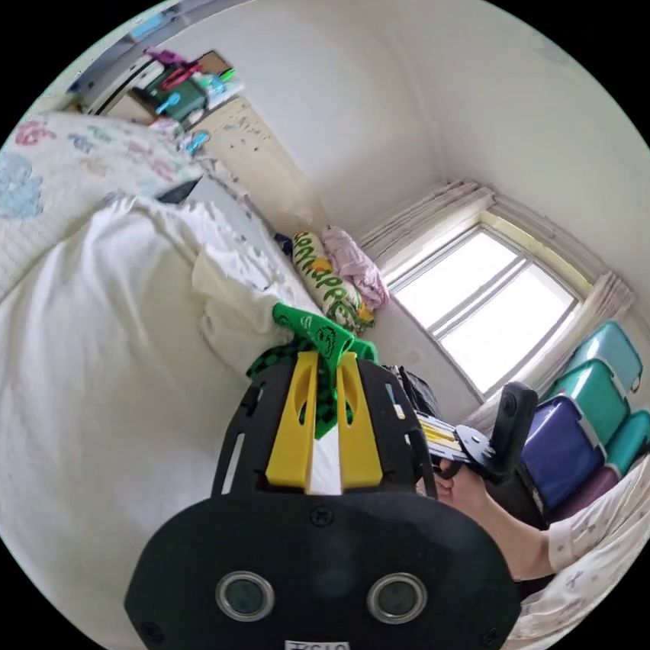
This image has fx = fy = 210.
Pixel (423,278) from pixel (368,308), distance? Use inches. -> Going straight from pixel (423,278) to pixel (368,308) covers 41.2 in.
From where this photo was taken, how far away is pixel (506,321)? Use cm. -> The camera is separated from pixel (506,321) by 182.4 cm.
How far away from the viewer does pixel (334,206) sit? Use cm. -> The z-distance from the camera to pixel (334,206) is 264.3 cm.
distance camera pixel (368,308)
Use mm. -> The distance between the lens and pixel (368,308) is 2136 mm.
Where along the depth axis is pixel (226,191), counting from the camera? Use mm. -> The distance between the lens and pixel (226,191) is 1588 mm.
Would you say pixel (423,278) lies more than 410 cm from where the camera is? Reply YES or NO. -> NO
